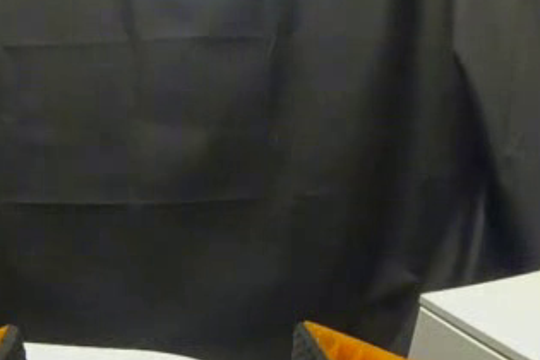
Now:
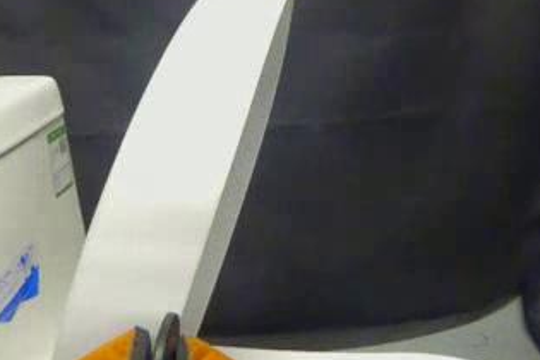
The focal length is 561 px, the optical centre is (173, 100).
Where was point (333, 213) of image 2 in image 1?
[158, 286]
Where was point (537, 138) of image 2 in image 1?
[367, 222]
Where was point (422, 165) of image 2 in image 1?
[245, 245]
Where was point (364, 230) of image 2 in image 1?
[190, 304]
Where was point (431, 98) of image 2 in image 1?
[252, 183]
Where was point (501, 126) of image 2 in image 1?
[327, 210]
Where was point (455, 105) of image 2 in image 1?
[277, 190]
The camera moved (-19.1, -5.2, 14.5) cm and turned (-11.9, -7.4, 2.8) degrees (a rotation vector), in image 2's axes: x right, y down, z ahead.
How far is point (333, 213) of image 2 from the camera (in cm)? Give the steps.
Same point in image 1: (158, 286)
Lens distortion: too large to triangulate
Depth ≈ 112.6 cm
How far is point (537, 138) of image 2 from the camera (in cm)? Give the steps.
Same point in image 1: (367, 222)
Lens distortion: too large to triangulate
Depth ≈ 108.4 cm
